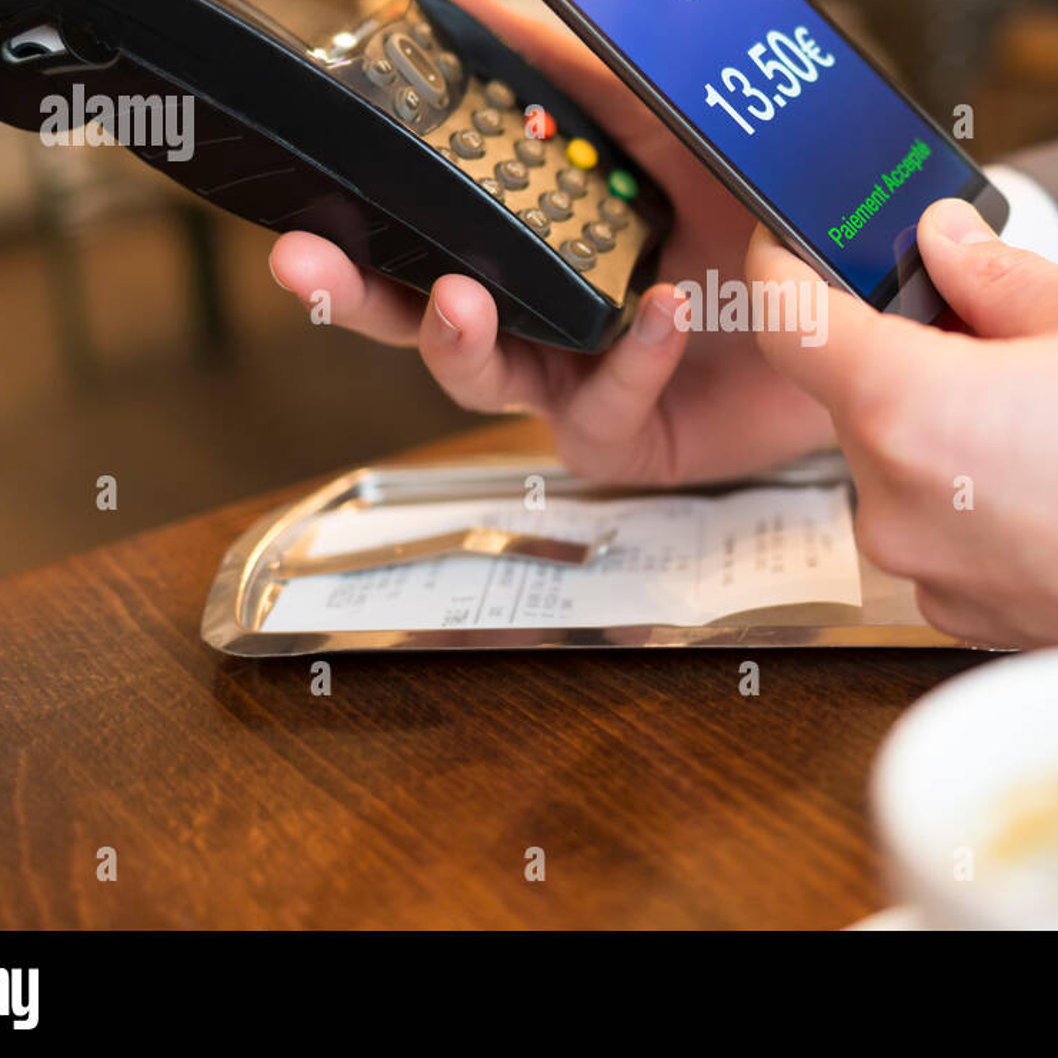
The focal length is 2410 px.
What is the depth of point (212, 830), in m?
0.458
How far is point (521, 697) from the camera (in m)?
0.498
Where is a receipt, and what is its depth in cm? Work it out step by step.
Pixel: (607, 590)
Edge pixels: (279, 596), (851, 546)
Apparent size = √((851 - 279)² + (596 - 546)²) = 574 px
Physical size ≈ 13.0 cm
Distance = focal length × physical size / apparent size = 2410 × 13.0 / 574 = 54.6 cm
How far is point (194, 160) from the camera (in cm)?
53.1
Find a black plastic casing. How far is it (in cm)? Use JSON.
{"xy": [279, 110], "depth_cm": 52.0}
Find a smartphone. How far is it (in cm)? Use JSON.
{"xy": [726, 52], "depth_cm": 53.9}
